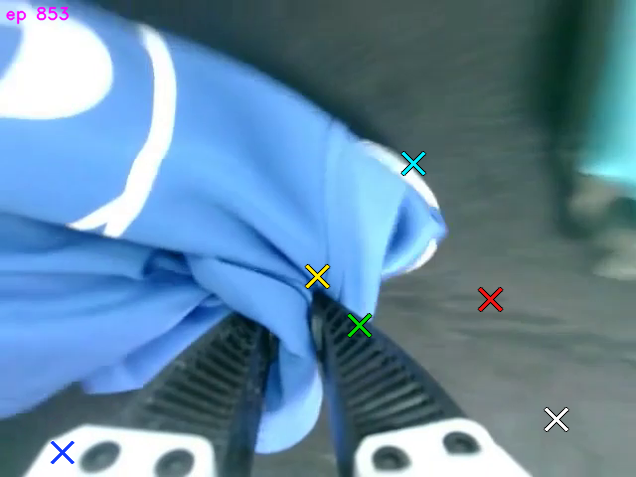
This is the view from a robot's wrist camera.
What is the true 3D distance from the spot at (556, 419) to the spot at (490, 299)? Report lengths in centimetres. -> 6.0
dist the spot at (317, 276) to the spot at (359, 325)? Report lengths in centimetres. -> 2.1
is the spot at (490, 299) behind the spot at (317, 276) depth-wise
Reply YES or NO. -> YES
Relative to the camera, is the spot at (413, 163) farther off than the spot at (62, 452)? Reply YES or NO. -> YES
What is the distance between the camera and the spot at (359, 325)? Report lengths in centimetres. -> 11.3
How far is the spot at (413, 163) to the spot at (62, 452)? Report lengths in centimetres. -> 12.5
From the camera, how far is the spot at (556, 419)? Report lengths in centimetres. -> 17.9
